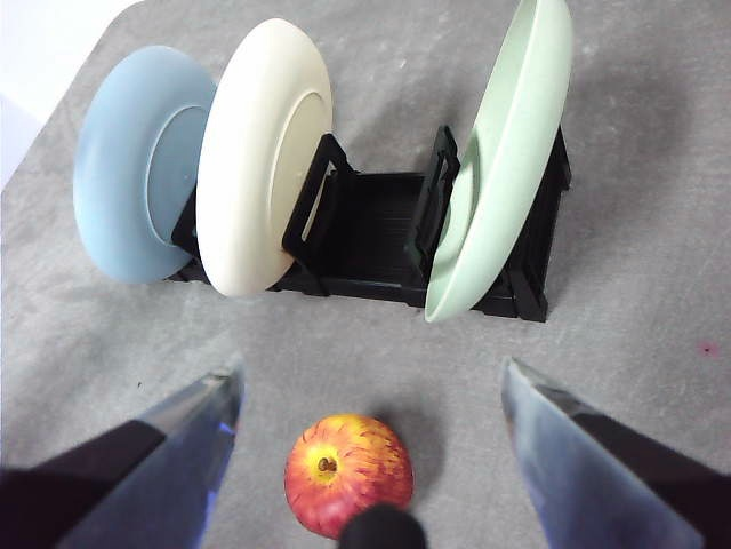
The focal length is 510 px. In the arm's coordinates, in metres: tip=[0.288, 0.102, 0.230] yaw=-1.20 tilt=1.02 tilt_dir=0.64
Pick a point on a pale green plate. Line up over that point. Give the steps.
Pale green plate: at (519, 114)
Spot straight below the gripper: (517, 514)
Offset right in the picture: about 0.049 m
Offset up in the picture: about 0.121 m
Picture right, in the arm's axes = (cos(yaw), sin(yaw)) = (cos(-1.20), sin(-1.20)) = (0.362, -0.932)
Picture up, in the arm's axes = (-sin(yaw), cos(yaw)) = (0.932, 0.362)
Move = offset right * picture right + offset up * picture up = 0.049 * (0.362, -0.932) + 0.121 * (0.932, 0.362) = (0.131, -0.002) m
Goal = tip + move = (0.288, 0.102) + (0.131, -0.002) = (0.419, 0.100) m
Distance to move = sqrt(0.131^2 + (-0.002)^2) = 0.131 m
Lined up to begin with (within 0.02 m)? 0.131 >= 0.02, so no
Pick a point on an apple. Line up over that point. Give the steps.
Apple: at (348, 463)
Spot straight below the gripper: (517, 514)
Offset right in the picture: about -0.078 m
Offset up in the picture: about 0.020 m
Picture right, in the arm's axes = (cos(yaw), sin(yaw)) = (cos(-1.20), sin(-1.20)) = (0.362, -0.932)
Picture up, in the arm's axes = (-sin(yaw), cos(yaw)) = (0.932, 0.362)
Move = offset right * picture right + offset up * picture up = -0.078 * (0.362, -0.932) + 0.020 * (0.932, 0.362) = (-0.010, 0.080) m
Goal = tip + move = (0.288, 0.102) + (-0.010, 0.080) = (0.278, 0.182) m
Distance to move = sqrt((-0.010)^2 + 0.080^2) = 0.081 m
Lined up to begin with (within 0.02 m)? 0.081 >= 0.02, so no
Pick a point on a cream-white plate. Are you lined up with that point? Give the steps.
Cream-white plate: at (270, 117)
Spot straight below the gripper: (517, 514)
Offset right in the picture: about -0.086 m
Offset up in the picture: about 0.192 m
Picture right, in the arm's axes = (cos(yaw), sin(yaw)) = (cos(-1.20), sin(-1.20)) = (0.362, -0.932)
Picture up, in the arm's axes = (-sin(yaw), cos(yaw)) = (0.932, 0.362)
Move = offset right * picture right + offset up * picture up = -0.086 * (0.362, -0.932) + 0.192 * (0.932, 0.362) = (0.148, 0.150) m
Goal = tip + move = (0.288, 0.102) + (0.148, 0.150) = (0.436, 0.252) m
Distance to move = sqrt(0.148^2 + 0.150^2) = 0.211 m
Lined up (within 0.02 m)? 0.211 >= 0.02, so no
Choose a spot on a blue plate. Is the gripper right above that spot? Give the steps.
Blue plate: at (138, 151)
Spot straight below the gripper: (517, 514)
Offset right in the picture: about -0.217 m
Offset up in the picture: about 0.234 m
Picture right, in the arm's axes = (cos(yaw), sin(yaw)) = (cos(-1.20), sin(-1.20)) = (0.362, -0.932)
Picture up, in the arm's axes = (-sin(yaw), cos(yaw)) = (0.932, 0.362)
Move = offset right * picture right + offset up * picture up = -0.217 * (0.362, -0.932) + 0.234 * (0.932, 0.362) = (0.140, 0.287) m
Goal = tip + move = (0.288, 0.102) + (0.140, 0.287) = (0.428, 0.389) m
Distance to move = sqrt(0.140^2 + 0.287^2) = 0.319 m
Lined up (within 0.02 m)? 0.319 >= 0.02, so no
